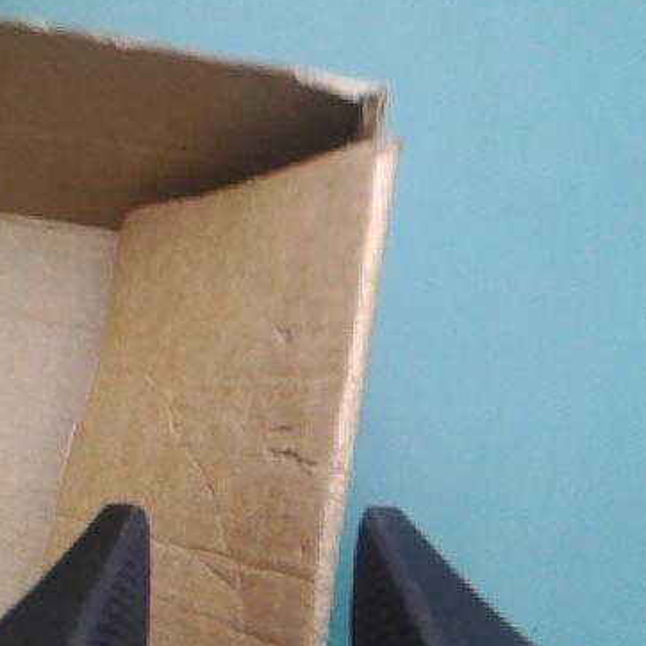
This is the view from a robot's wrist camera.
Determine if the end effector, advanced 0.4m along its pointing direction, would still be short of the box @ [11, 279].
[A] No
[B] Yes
A
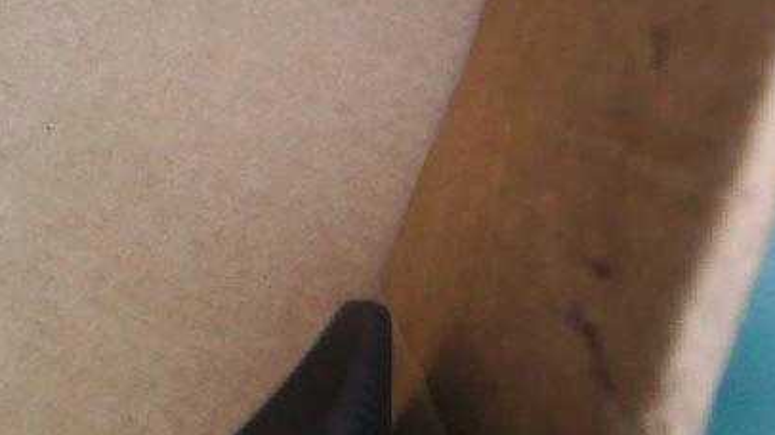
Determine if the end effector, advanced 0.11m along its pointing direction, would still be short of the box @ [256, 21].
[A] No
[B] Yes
A
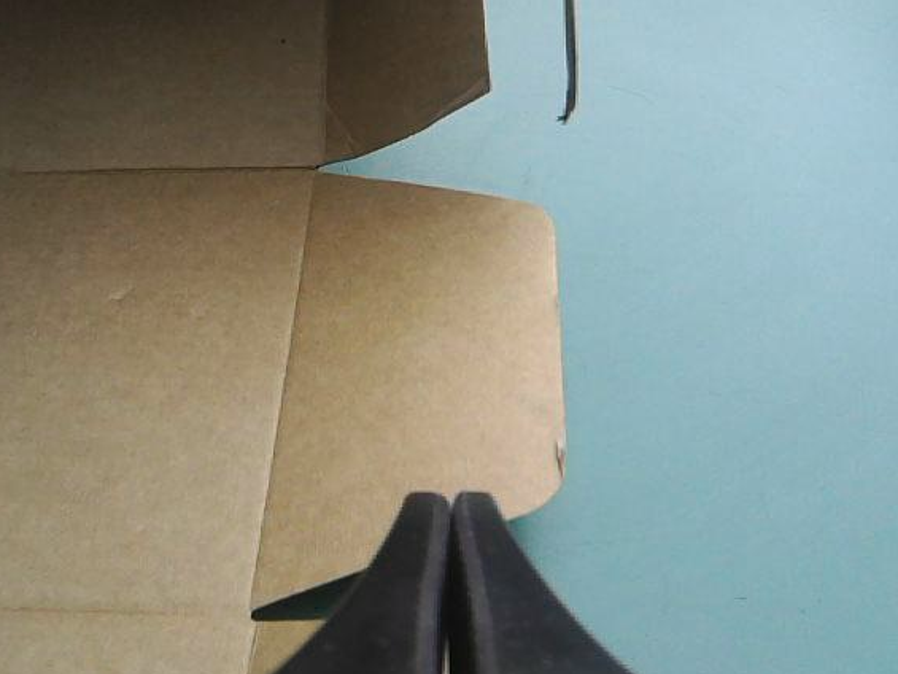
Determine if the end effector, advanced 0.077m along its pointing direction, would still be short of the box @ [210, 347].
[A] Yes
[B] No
A
